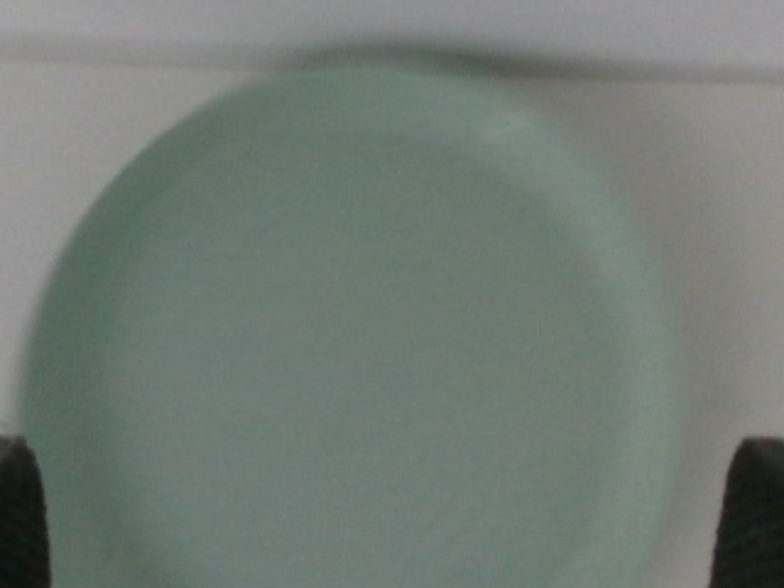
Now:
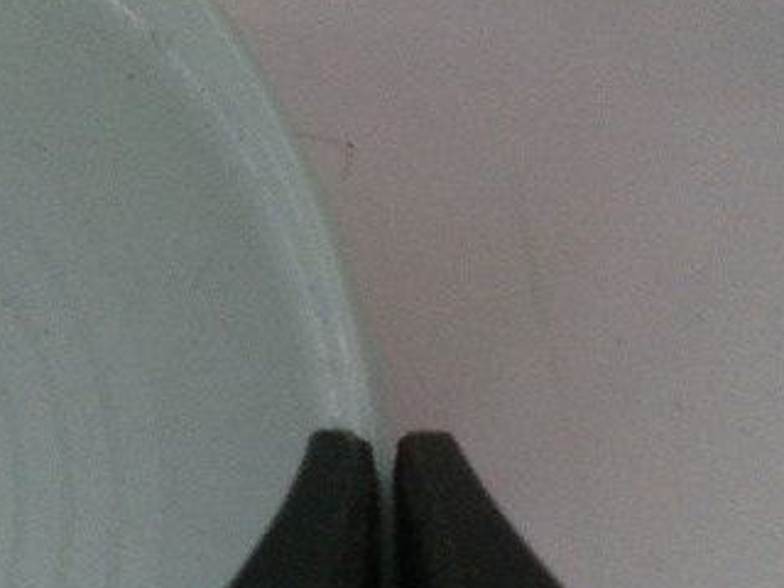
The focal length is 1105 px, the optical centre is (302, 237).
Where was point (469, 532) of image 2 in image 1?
on the gripper
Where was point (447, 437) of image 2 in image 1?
on the gripper
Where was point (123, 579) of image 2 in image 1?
out of view
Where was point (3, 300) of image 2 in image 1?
out of view
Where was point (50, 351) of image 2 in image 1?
out of view
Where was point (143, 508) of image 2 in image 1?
out of view
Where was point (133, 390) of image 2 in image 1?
out of view
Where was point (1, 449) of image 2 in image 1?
out of view
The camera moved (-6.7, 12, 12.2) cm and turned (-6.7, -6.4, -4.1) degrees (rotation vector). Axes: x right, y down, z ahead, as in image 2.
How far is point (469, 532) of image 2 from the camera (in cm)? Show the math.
Match in image 1: it moves with the camera, so can't triangulate
Depth ≈ 9.4 cm
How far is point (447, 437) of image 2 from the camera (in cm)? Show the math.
Match in image 1: it moves with the camera, so can't triangulate
Depth ≈ 11.7 cm
